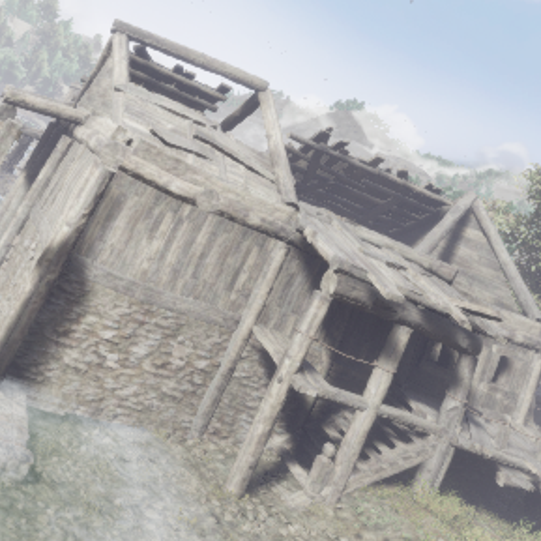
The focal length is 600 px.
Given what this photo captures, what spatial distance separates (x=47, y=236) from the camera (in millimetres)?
13113

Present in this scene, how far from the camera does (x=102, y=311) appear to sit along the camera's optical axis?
13.5 metres

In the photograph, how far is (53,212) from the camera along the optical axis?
14002 mm

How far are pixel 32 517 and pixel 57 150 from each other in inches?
384

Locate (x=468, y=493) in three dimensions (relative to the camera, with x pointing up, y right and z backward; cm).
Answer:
(-596, 539, -1937)

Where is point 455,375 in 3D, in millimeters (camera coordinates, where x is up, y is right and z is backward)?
(-2280, 4270, -15698)

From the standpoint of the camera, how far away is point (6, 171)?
32454mm

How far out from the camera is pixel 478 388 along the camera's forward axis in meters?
19.1

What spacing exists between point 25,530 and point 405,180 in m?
16.9

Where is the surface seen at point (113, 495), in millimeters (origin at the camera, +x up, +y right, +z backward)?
(-4033, -2993, -11876)

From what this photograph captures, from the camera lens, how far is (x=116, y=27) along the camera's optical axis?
15.8 meters

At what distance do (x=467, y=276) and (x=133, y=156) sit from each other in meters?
13.7

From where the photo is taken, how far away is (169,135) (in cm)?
1347

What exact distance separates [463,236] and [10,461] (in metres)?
17.2

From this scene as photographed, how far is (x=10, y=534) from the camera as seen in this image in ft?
31.6

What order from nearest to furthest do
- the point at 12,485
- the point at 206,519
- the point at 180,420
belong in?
the point at 12,485 < the point at 206,519 < the point at 180,420

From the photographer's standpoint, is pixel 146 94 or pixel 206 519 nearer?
pixel 206 519

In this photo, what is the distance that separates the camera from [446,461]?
15820mm

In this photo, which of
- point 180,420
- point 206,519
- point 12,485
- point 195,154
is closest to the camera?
point 12,485

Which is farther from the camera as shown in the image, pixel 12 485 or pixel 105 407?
pixel 105 407

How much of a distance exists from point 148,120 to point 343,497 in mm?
9574

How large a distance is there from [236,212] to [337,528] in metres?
6.88
